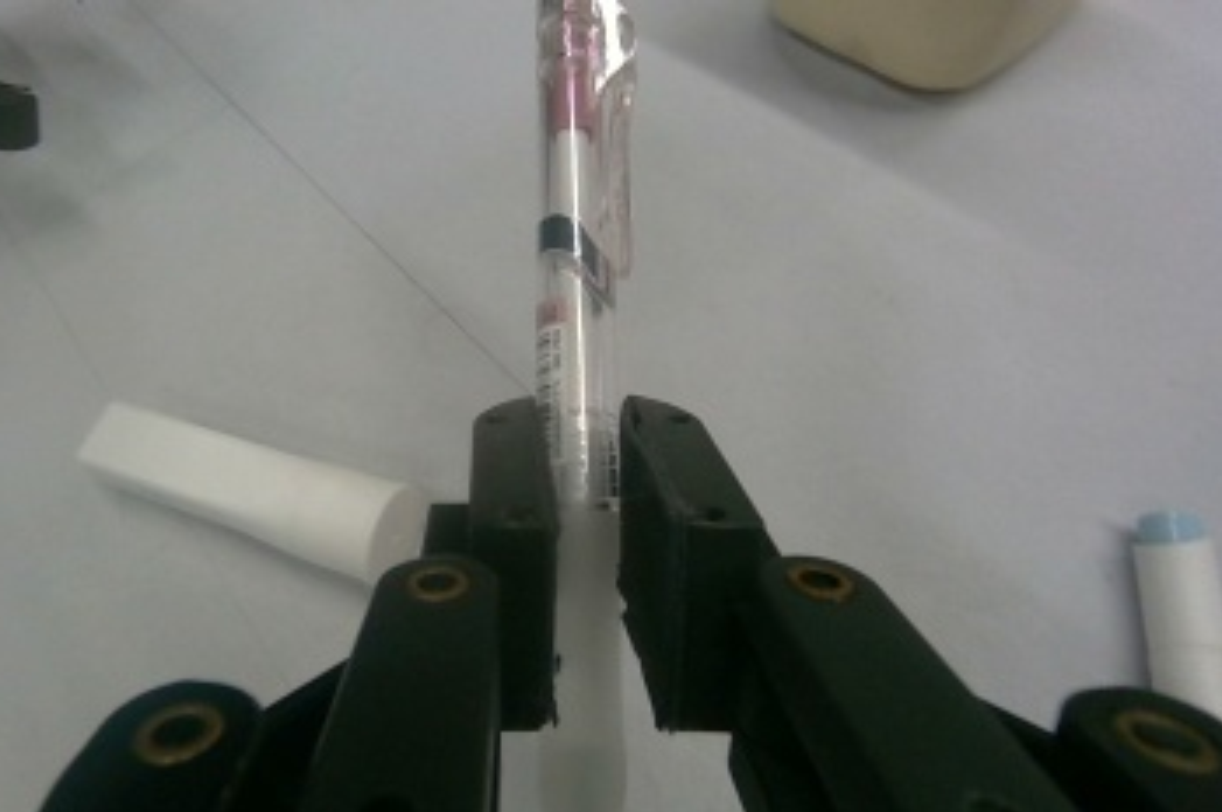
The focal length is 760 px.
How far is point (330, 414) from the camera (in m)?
0.212
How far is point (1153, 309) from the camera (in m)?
0.188
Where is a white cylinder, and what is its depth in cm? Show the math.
Pixel: (341, 516)
Opposite edges: (240, 531), (263, 450)
Apparent size = √((263 − 240)² + (531 − 450)²) = 84 px
Actual size ≈ 2.0 cm
Depth = focal length × actual size / apparent size = 760 × 2.0 / 84 = 18.1 cm
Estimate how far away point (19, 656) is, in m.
0.192
